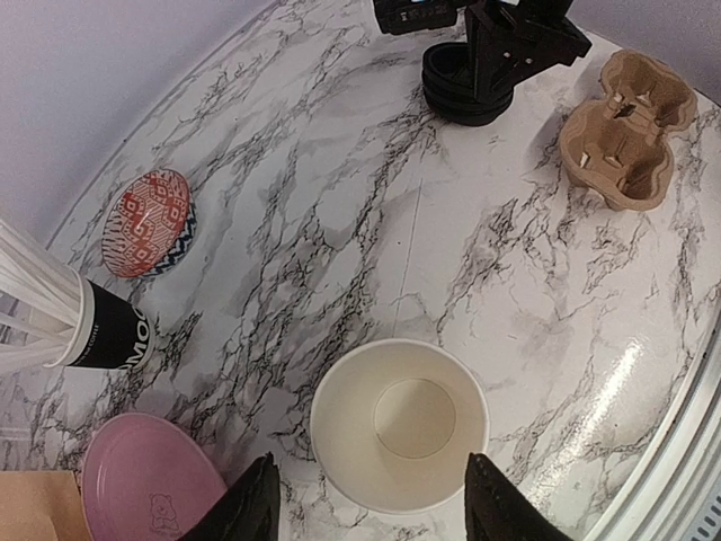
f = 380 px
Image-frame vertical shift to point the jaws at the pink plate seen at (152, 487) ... down
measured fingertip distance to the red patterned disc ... 385 mm
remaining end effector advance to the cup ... 139 mm
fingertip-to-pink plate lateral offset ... 207 mm to the left
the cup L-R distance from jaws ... 22 mm to the right
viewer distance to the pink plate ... 285 mm
